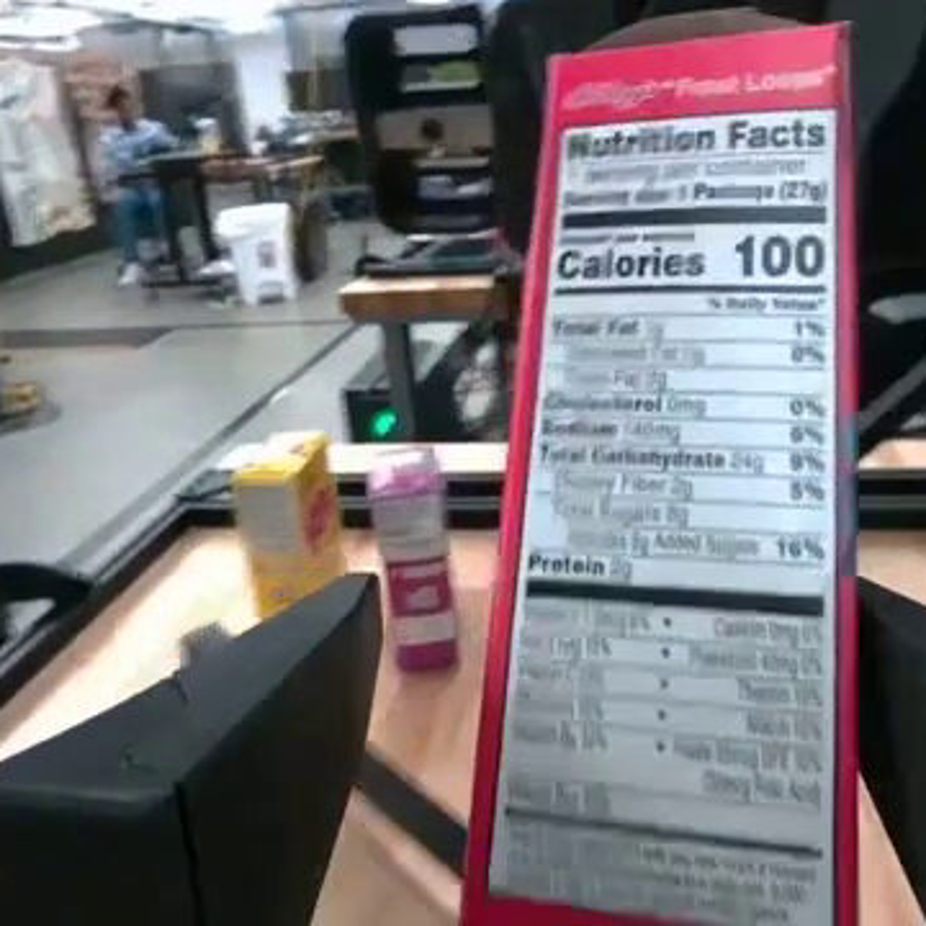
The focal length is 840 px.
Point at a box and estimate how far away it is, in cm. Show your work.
Location: (680, 490)
Endpoints: (508, 475), (852, 475)
Size in pixels = 852 - 508 = 344 px
Real size ~ 4.0 cm
Distance from the camera = focal length * real size / size in pixels = 840 * 4.0 / 344 = 9.8 cm
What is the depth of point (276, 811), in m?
0.074
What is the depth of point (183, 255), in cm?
560.3
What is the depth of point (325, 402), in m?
3.738
